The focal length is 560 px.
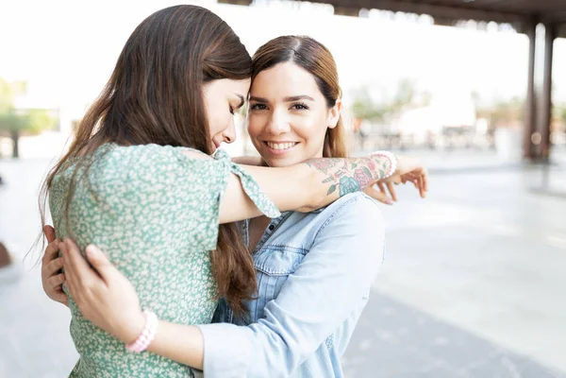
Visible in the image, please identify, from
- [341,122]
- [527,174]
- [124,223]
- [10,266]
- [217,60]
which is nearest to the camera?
[124,223]

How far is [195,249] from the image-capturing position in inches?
33.7

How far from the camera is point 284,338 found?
2.99ft

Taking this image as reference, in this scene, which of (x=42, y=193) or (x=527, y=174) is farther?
(x=527, y=174)

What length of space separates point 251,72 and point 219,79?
0.17 meters

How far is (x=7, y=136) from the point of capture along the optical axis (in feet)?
46.5

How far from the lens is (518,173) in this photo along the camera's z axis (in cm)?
1129

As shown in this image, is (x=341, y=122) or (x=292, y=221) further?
(x=341, y=122)

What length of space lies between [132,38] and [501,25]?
13551 mm

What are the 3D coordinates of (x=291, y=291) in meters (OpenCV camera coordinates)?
(0.01, 0.18, 0.96)

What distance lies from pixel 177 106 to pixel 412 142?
1571 cm

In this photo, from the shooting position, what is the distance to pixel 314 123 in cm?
125

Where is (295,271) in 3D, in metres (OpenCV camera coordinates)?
(0.02, 0.15, 0.99)

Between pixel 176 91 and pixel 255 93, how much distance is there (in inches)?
12.9

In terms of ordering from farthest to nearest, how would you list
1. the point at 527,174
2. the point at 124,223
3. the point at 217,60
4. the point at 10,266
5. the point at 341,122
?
the point at 527,174
the point at 10,266
the point at 341,122
the point at 217,60
the point at 124,223

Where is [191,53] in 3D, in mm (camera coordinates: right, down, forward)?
(-147, -219, 901)

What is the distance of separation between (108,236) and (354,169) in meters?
0.53

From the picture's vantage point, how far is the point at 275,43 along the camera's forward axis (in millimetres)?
1212

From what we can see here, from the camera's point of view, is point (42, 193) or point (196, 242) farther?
point (42, 193)

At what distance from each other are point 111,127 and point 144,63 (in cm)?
12

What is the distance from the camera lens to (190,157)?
836 mm

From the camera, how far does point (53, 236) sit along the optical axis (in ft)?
3.53

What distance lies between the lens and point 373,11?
10.7 metres
